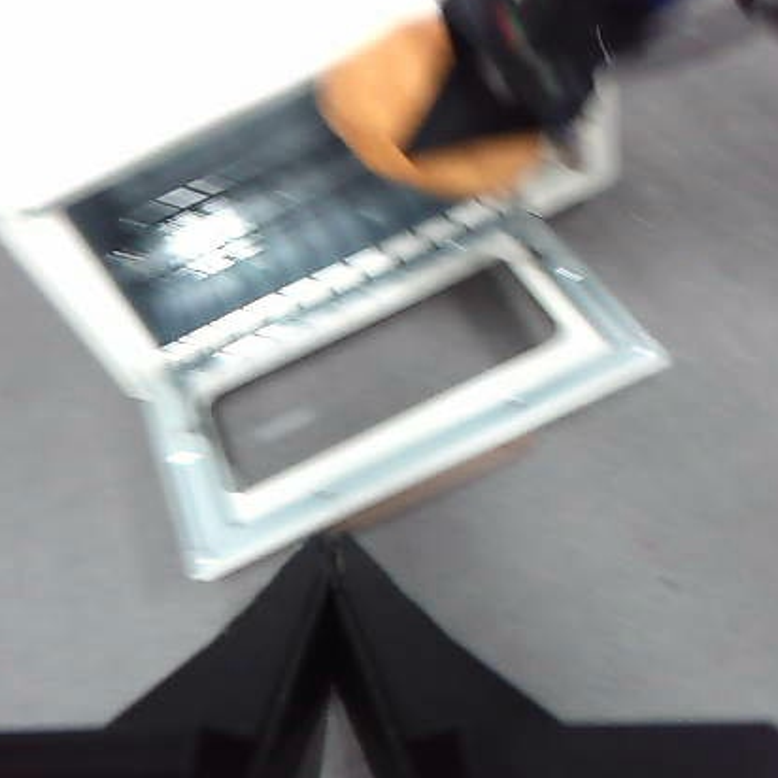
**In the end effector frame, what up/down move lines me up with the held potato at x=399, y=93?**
Up 5.9 cm.

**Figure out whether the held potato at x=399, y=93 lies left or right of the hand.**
Right.

